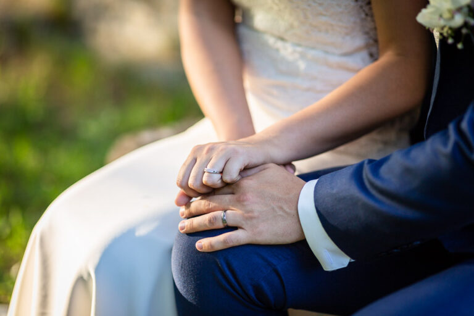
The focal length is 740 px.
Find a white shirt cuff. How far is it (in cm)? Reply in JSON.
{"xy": [318, 232], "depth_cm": 90.1}
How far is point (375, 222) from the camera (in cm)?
85.3
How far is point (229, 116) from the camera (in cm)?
116.3
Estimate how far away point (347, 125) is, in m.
1.06
